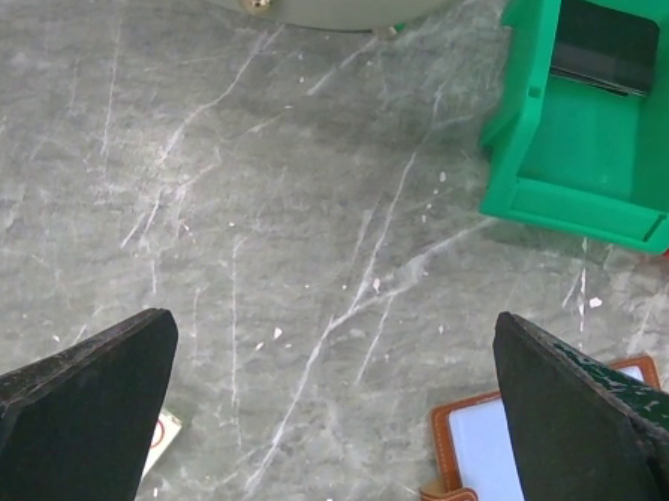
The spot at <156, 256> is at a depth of 0.355 meters.
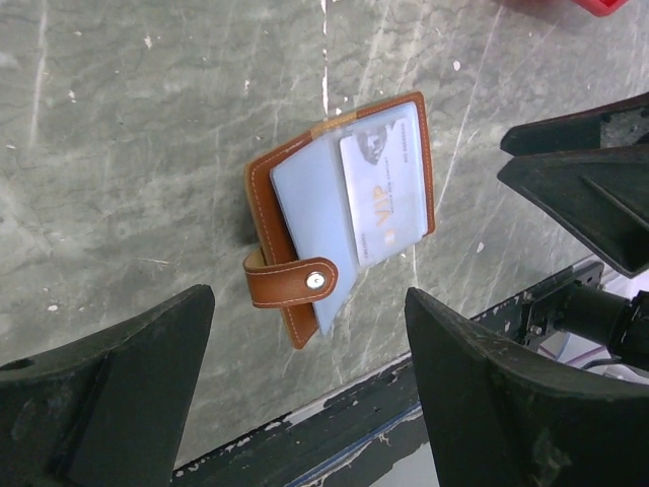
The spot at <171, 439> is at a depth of 0.120 meters.
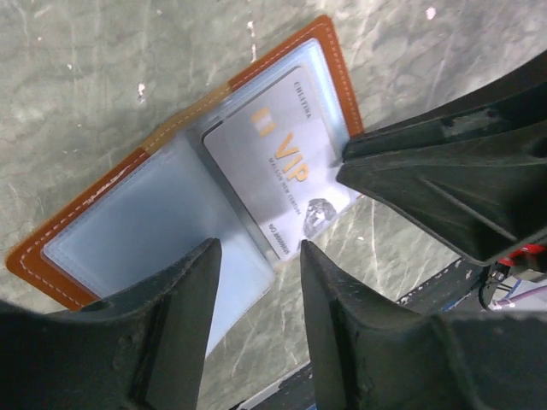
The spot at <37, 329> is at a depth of 0.036 meters.
